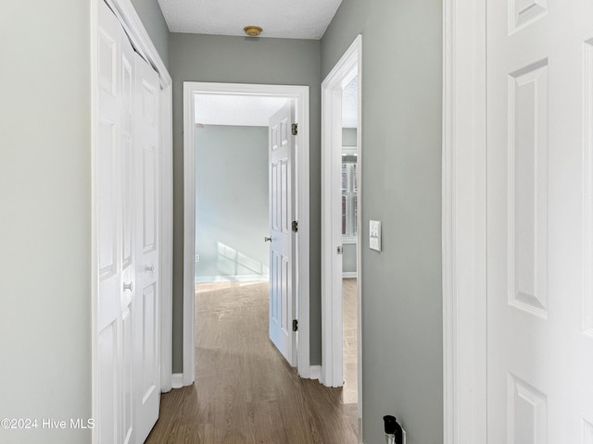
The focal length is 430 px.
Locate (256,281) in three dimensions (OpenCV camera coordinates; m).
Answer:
(-0.64, 0.95, 6.79)

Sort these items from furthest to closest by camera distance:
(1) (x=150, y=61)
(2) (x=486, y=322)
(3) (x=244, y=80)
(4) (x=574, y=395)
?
(3) (x=244, y=80), (1) (x=150, y=61), (2) (x=486, y=322), (4) (x=574, y=395)

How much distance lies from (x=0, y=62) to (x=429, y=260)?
1.26 m

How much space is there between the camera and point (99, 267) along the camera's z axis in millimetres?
1484

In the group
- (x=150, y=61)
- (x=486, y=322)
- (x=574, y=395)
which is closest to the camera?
(x=574, y=395)

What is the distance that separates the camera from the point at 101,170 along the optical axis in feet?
4.90

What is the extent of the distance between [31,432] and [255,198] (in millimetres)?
5927

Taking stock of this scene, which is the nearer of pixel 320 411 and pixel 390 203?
pixel 390 203

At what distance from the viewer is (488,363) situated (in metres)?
1.18

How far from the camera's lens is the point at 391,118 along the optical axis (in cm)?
172

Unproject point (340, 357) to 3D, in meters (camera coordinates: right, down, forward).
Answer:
(0.30, 0.93, 2.90)

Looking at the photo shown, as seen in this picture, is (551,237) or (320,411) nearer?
(551,237)

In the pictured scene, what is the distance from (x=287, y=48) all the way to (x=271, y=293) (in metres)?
2.05

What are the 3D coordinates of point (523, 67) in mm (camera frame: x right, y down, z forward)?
(542, -369, 1018)

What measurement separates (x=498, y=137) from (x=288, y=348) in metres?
2.54

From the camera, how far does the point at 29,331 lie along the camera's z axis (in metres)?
0.99

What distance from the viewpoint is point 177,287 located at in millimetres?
2893

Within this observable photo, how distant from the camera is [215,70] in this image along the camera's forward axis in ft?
9.58

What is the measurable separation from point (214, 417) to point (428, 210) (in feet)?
5.94

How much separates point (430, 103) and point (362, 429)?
1587mm

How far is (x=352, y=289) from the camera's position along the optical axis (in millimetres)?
6434

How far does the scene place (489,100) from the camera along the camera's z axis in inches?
45.2

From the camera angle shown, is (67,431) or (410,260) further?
(410,260)
